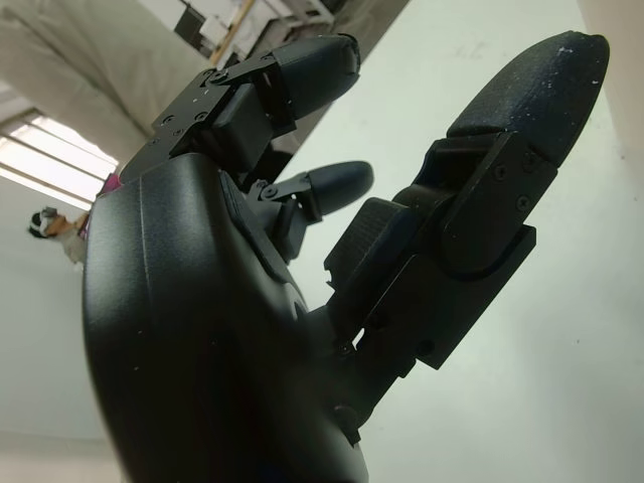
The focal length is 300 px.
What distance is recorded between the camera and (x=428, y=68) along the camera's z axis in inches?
13.93

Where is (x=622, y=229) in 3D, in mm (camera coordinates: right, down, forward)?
(189, -2, 179)

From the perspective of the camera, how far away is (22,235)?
2.071m

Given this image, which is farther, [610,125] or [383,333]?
[610,125]

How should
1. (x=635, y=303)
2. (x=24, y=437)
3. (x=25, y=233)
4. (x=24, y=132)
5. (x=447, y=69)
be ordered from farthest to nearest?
(x=24, y=132) > (x=25, y=233) > (x=24, y=437) > (x=447, y=69) > (x=635, y=303)

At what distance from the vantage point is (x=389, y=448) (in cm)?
24.0

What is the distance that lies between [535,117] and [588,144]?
0.205 metres

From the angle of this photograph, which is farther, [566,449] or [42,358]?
[42,358]

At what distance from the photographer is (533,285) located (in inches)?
8.08

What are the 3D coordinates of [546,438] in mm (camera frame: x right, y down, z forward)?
(138, 121, 173)

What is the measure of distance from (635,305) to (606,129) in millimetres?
120

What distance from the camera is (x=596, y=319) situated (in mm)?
175

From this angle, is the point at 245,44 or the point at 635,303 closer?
the point at 635,303

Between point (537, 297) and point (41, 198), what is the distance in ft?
10.363

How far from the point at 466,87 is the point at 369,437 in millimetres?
343

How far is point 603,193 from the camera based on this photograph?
19.2 centimetres

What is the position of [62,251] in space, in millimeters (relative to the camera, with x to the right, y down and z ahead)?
(-1804, 127, 2133)

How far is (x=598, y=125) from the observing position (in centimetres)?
20.6

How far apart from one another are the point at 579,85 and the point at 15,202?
3.153m

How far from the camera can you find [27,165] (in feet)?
8.718

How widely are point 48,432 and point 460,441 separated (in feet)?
7.247

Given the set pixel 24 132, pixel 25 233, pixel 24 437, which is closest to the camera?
pixel 24 437

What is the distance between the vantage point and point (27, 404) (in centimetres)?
156.0
